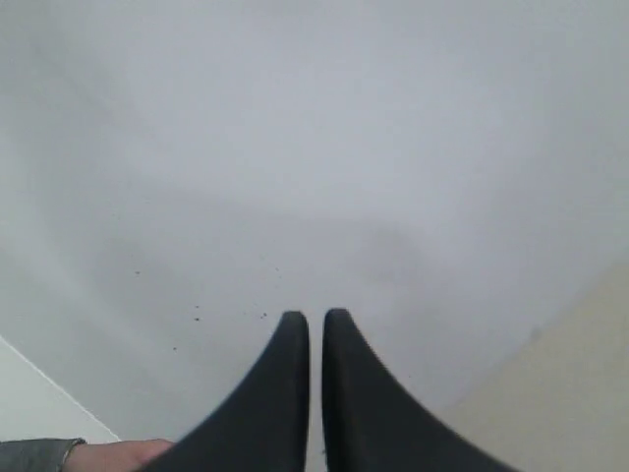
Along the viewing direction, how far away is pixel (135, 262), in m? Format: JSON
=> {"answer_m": 0.642}
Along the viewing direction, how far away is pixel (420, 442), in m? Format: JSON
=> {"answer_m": 0.065}
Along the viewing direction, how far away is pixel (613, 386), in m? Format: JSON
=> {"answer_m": 0.506}
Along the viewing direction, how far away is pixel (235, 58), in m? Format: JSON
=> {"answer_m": 0.539}
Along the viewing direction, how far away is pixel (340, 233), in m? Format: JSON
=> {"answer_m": 0.586}
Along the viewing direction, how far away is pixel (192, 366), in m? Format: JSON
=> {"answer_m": 0.679}
